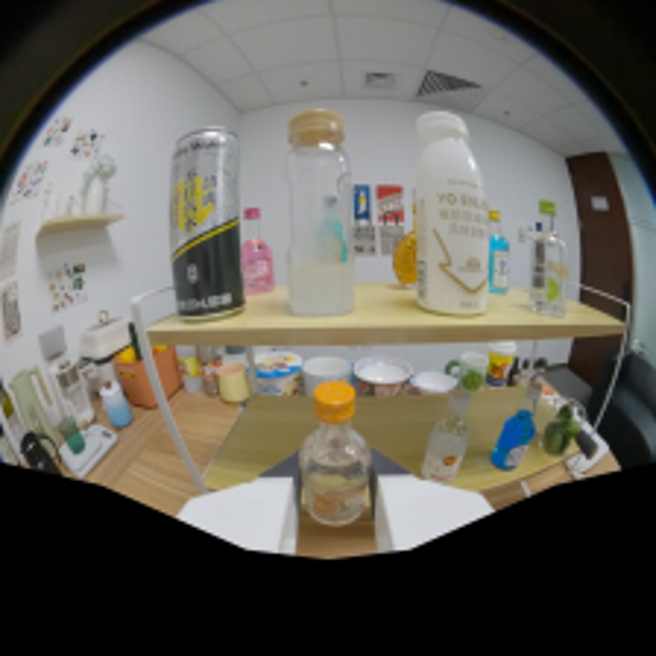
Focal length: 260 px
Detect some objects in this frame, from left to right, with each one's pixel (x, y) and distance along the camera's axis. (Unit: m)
orange box: [133, 379]; 0.532 m
white bottle: [185, 355]; 0.643 m
black and silver can: [206, 162]; 0.129 m
clear glass bottle: [209, 355]; 0.634 m
yellow cup: [232, 379]; 0.611 m
pink bottle: [256, 259]; 0.257 m
clear bottle with tan cap: [320, 247]; 0.147 m
white bowl: [382, 376]; 0.626 m
white bowl: [426, 382]; 0.629 m
clear glass bottle: [446, 449]; 0.184 m
white bottle: [452, 212]; 0.129 m
clear glass bottle: [499, 247]; 0.223 m
yellow cup: [502, 355]; 0.573 m
blue bottle: [508, 452]; 0.186 m

